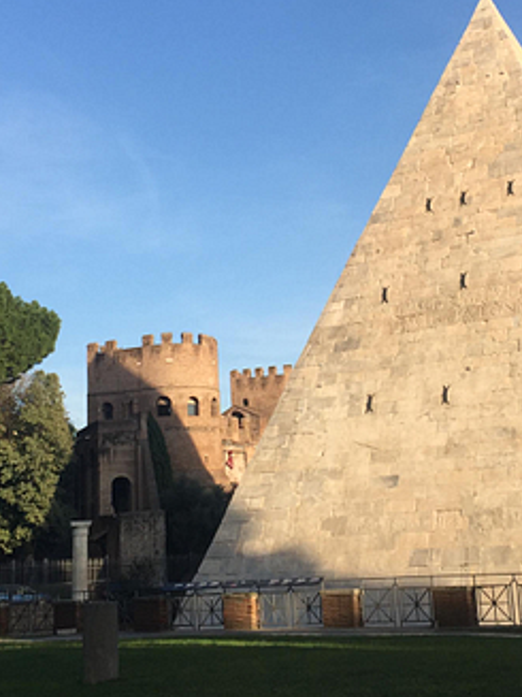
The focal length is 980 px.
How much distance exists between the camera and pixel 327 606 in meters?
16.4

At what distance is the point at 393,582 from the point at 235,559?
3.30 metres

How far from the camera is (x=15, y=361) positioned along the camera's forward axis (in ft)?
135

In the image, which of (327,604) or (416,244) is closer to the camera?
(327,604)

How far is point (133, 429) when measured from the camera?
46.7 meters

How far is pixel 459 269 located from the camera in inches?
788

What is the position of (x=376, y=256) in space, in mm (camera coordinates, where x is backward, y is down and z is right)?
(-21329, -2011, 2525)

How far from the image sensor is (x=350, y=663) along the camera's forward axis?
31.7 feet

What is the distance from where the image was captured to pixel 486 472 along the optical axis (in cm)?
1810

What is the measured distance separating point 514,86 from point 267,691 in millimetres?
16571

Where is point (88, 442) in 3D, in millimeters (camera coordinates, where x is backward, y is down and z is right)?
(-49937, 4604, -8601)

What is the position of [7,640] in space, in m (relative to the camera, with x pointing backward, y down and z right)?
(-17.77, 5.02, -4.39)

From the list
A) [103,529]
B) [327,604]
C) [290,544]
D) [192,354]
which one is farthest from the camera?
[192,354]

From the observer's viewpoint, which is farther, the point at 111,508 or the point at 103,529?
the point at 111,508

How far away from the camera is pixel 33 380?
42552 mm

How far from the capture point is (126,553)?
86.3 feet

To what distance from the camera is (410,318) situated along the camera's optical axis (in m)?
20.2

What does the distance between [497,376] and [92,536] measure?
23189 mm

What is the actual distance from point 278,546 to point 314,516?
0.89 meters

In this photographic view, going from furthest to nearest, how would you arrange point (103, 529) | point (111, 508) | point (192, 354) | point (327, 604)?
point (192, 354) > point (111, 508) > point (103, 529) > point (327, 604)

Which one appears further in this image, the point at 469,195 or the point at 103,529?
the point at 103,529

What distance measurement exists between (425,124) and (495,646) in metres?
13.7

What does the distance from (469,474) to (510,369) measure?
2.13 metres
